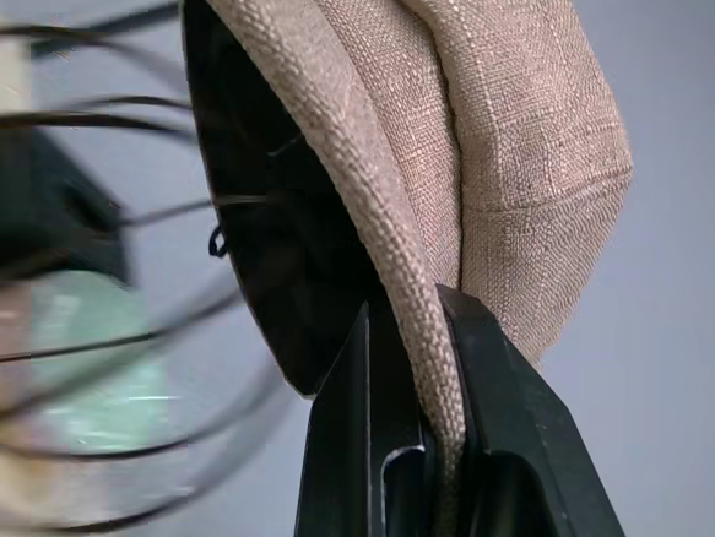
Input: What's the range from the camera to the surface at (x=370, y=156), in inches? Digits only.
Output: 2.5
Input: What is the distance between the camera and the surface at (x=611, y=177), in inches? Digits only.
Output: 4.1
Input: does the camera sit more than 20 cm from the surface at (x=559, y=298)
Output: no
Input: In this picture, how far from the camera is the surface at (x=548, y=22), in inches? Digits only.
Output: 4.1
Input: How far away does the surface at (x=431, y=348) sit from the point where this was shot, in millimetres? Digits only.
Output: 63
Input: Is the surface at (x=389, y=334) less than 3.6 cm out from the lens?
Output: no
